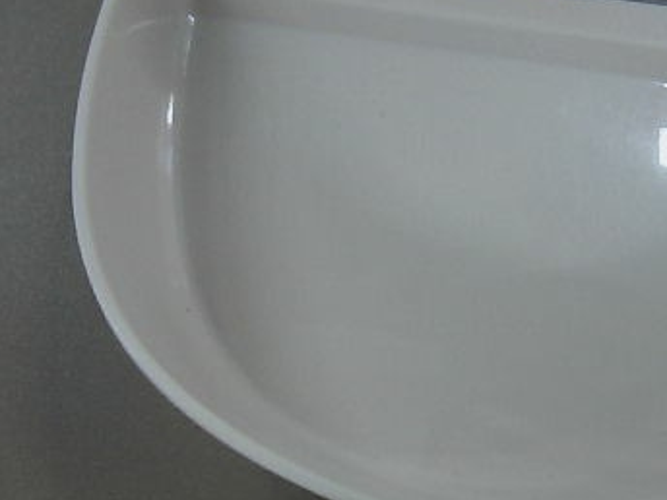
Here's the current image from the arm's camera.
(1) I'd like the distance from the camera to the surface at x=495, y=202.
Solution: Around 9.9 inches.
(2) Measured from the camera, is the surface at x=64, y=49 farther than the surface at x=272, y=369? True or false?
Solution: true
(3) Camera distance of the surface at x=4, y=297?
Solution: Around 10.0 inches.
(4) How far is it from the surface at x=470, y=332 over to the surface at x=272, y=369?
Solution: I'd say 2.1 inches.
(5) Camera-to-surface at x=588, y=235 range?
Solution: 9.7 inches.
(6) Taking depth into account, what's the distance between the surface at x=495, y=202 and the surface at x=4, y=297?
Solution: About 5.3 inches, straight-line.
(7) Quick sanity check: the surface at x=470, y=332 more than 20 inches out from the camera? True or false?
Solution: false
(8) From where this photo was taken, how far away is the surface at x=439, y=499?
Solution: Around 8.5 inches.
